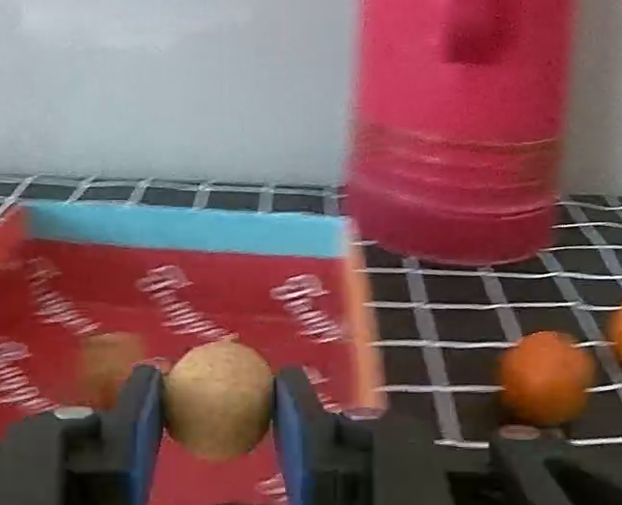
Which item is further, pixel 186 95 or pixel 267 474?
pixel 186 95

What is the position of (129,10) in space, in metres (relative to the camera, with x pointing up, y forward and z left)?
(0.181, 0.504, 0.133)

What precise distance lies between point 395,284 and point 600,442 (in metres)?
0.157

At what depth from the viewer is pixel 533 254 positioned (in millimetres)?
441

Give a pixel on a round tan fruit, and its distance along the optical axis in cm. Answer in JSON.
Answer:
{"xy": [220, 399], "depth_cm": 13.2}

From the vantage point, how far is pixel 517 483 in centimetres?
8.6

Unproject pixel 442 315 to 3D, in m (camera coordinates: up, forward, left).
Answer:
(-0.033, 0.373, -0.069)

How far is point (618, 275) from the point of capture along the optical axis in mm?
421

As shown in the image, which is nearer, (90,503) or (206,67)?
(90,503)

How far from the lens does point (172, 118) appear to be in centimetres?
53.7

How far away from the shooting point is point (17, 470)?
81mm

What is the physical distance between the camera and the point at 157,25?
0.509 metres

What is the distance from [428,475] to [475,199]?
13.43 inches

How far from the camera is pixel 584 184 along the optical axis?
56.0cm

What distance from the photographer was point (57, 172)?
55.1cm

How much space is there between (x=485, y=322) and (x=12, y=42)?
1.330 ft

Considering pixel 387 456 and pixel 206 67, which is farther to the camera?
pixel 206 67

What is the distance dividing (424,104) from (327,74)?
0.474 feet
